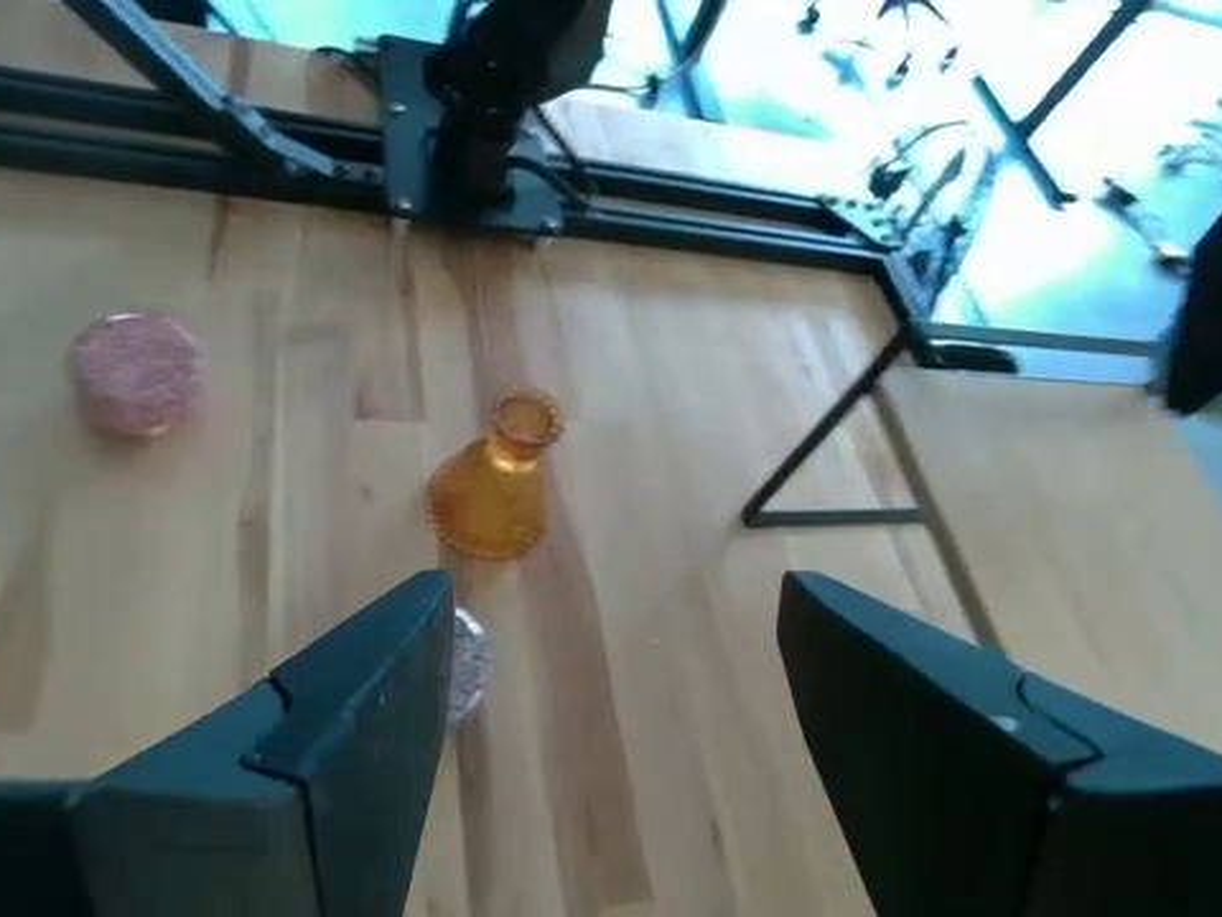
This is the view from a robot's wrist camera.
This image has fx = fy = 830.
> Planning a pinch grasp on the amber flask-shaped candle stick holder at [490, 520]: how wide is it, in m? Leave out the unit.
0.055
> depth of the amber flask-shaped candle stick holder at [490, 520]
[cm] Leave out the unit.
45.1
